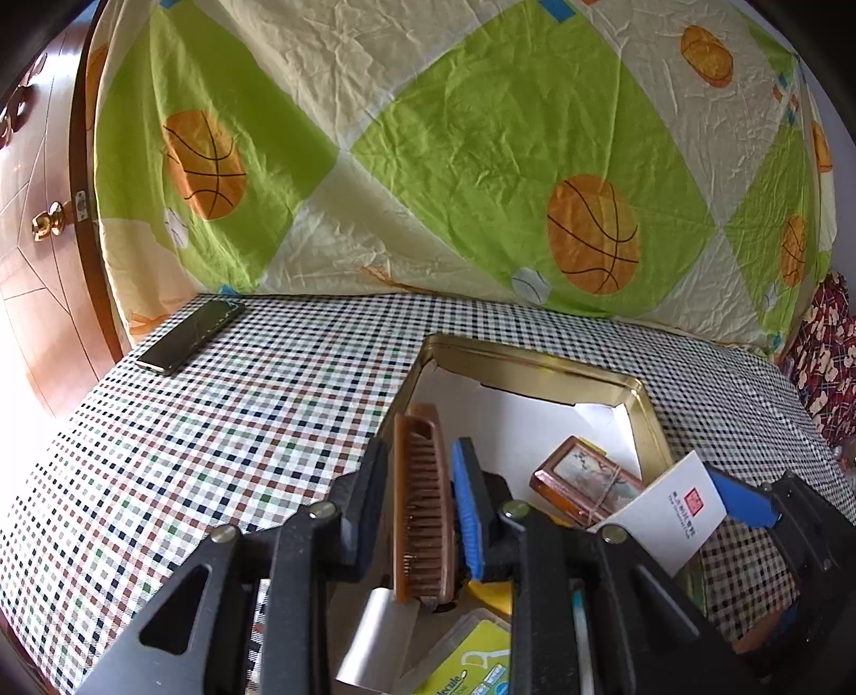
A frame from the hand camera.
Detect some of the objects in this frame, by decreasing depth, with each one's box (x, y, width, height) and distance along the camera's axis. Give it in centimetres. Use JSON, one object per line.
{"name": "black smartphone", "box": [136, 299, 109, 76], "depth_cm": 29.6}
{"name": "brown playing card box", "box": [530, 436, 115, 91], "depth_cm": 15.7}

